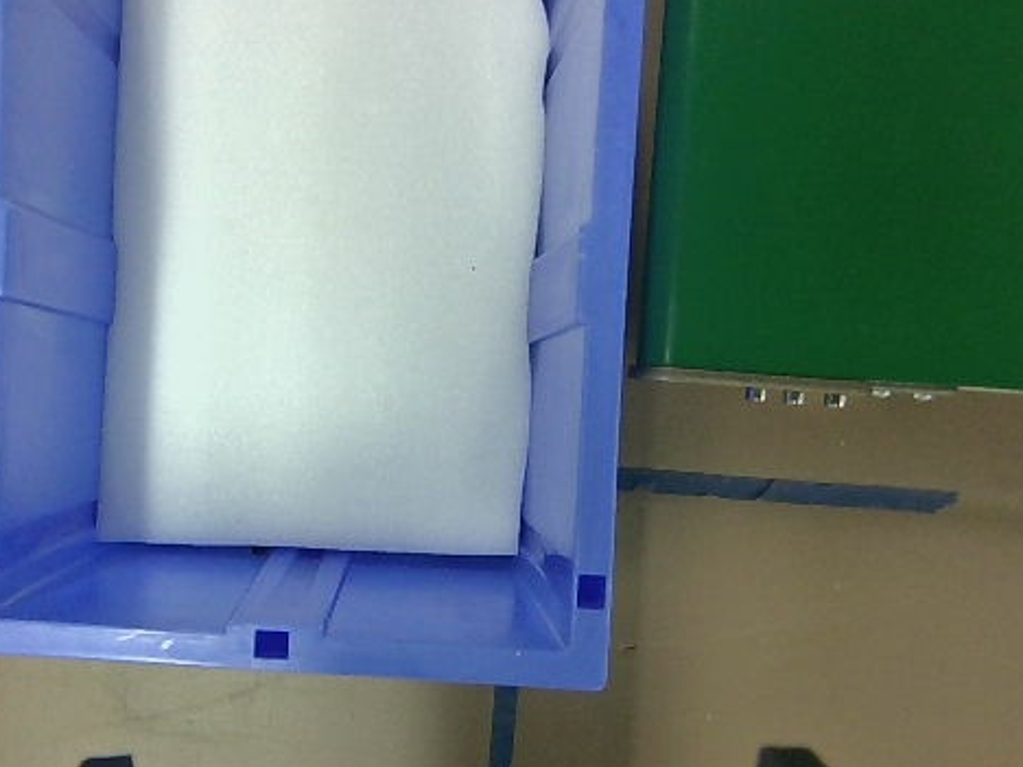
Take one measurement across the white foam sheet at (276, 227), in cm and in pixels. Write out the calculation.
Actual size ≈ 16.7 cm
Opposite edges: (117, 220), (534, 240)
Apparent size = √((534 - 117)² + (240 - 220)²) = 417 px
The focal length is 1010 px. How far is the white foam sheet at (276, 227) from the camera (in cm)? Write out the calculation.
Distance = focal length × actual size / apparent size = 1010 × 16.7 / 417 = 40.4 cm
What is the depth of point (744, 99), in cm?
35.9
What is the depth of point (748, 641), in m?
0.432
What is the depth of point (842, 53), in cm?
35.6
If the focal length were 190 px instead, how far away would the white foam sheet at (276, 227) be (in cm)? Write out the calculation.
Distance = focal length × actual size / apparent size = 190 × 16.7 / 417 = 7.6 cm
